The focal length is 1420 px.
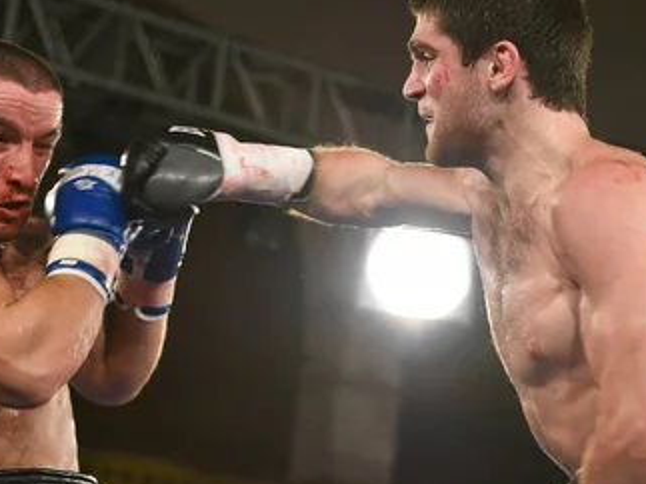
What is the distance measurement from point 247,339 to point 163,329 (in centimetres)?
467

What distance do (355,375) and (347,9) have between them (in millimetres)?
1681

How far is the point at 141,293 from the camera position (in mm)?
2139

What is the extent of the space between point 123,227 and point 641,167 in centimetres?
72

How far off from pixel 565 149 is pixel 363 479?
5126 mm

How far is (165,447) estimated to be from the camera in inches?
269

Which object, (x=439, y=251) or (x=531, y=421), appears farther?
(x=439, y=251)

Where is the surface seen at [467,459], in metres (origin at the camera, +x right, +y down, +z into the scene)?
(0.74, 1.12, 7.28)

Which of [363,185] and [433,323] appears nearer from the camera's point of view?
[363,185]

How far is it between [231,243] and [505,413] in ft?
5.66

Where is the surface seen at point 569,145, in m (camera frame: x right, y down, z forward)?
(0.28, -0.11, 1.61)

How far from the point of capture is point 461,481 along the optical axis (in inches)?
285

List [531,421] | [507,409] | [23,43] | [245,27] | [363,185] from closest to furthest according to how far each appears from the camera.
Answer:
[531,421], [363,185], [23,43], [245,27], [507,409]

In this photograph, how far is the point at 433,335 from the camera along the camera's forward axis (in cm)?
678

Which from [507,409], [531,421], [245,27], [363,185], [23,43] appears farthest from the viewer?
[507,409]

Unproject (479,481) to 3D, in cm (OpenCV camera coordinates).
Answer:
(81, 124, 730)

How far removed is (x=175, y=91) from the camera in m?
5.23

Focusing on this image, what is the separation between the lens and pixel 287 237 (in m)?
6.65

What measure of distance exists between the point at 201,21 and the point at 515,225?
4.45 meters

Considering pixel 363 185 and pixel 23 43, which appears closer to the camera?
pixel 363 185

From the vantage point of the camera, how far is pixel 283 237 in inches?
260

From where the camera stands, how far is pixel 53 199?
191cm

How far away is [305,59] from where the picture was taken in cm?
612
